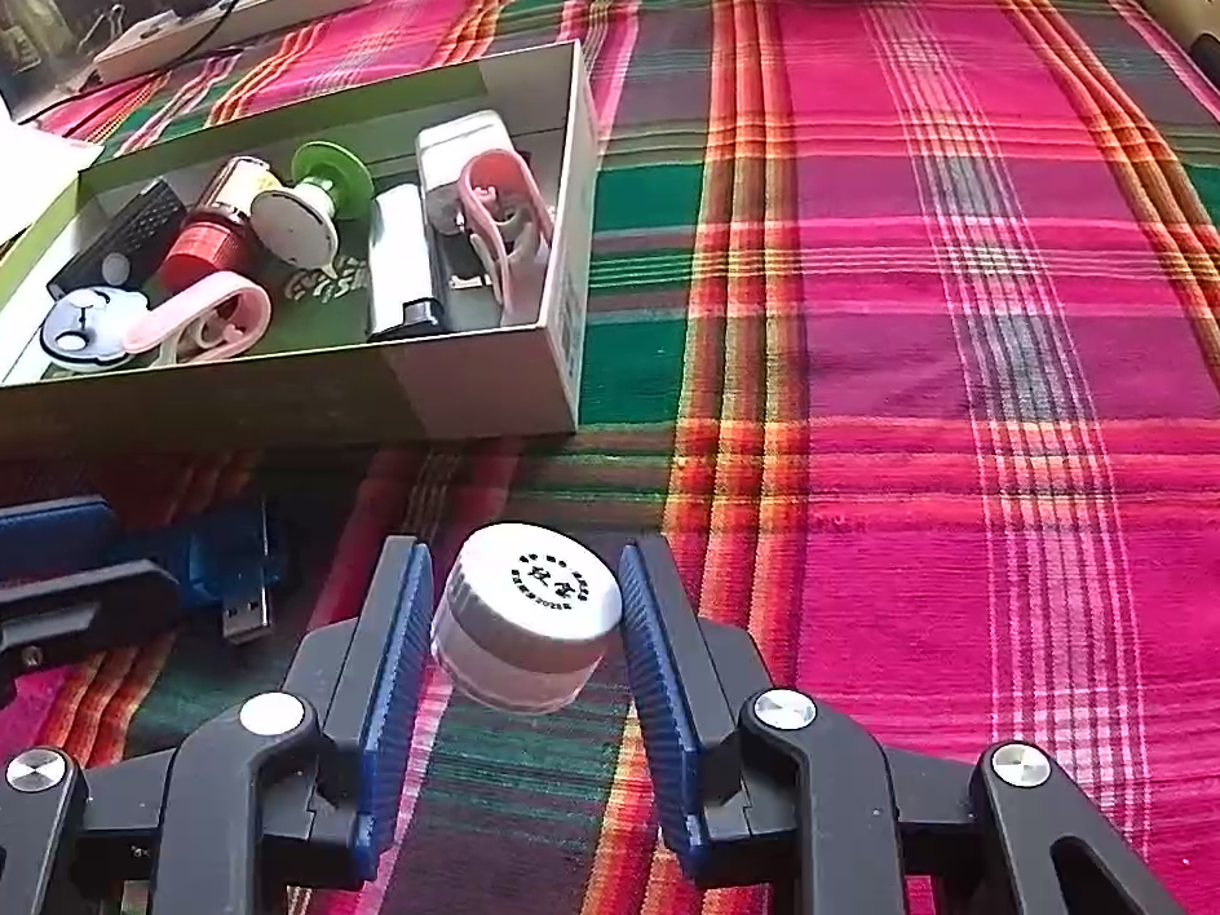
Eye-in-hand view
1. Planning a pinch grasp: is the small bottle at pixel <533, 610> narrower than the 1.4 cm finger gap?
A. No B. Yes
A. No
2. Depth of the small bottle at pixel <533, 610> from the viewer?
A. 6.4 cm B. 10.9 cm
B. 10.9 cm
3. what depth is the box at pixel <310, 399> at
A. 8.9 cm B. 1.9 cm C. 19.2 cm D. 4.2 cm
C. 19.2 cm
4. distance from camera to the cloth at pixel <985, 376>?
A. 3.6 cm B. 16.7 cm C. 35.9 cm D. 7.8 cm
B. 16.7 cm
